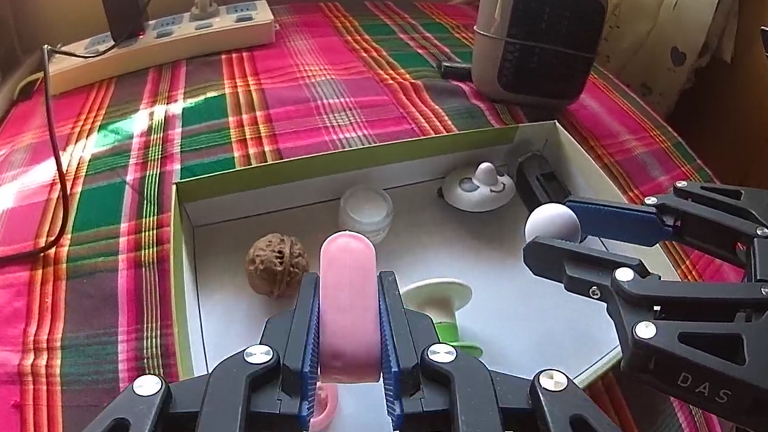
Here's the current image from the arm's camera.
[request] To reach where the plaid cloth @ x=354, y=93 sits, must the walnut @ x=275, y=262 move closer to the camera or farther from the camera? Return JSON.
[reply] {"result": "farther"}
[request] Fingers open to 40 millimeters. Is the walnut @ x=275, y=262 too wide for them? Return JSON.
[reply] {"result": false}
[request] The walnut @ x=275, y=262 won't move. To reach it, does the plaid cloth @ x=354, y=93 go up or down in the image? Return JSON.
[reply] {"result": "down"}
